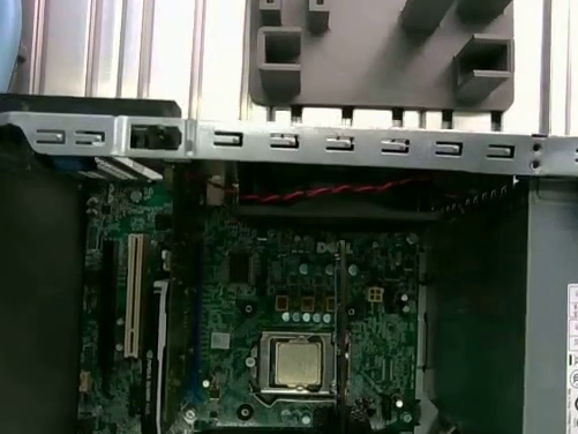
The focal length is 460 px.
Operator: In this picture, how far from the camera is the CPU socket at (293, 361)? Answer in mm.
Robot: 324
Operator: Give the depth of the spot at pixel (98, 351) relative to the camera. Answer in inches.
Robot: 13
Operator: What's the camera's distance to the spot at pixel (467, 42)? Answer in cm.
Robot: 33
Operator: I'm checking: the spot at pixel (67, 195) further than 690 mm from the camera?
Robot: nope
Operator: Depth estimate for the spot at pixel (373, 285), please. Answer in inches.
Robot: 13
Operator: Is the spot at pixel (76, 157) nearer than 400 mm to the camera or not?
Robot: yep
